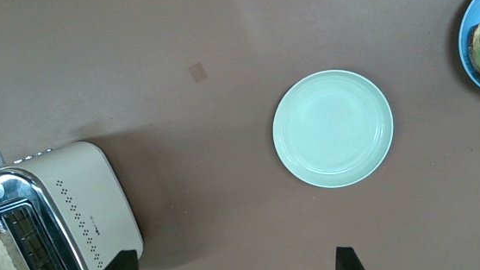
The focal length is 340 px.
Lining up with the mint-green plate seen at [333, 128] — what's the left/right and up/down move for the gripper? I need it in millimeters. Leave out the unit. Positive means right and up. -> [135, 28]
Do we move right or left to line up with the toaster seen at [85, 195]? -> left
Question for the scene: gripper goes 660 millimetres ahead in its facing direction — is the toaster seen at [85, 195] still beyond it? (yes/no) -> no
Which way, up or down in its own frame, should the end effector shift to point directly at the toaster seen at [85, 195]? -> down
